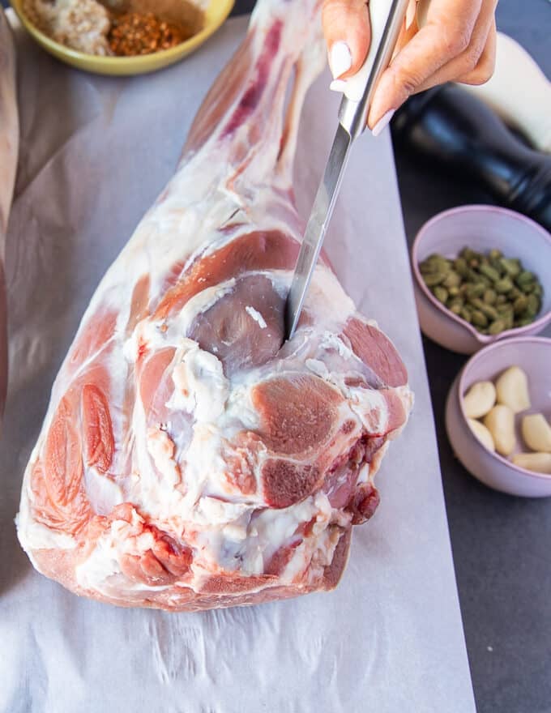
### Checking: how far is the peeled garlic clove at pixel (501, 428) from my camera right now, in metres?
about 0.591m

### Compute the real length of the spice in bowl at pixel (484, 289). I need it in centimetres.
about 7.8cm

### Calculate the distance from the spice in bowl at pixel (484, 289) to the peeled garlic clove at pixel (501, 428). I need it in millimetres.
about 95mm

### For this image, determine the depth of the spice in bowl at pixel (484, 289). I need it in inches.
about 25.2in

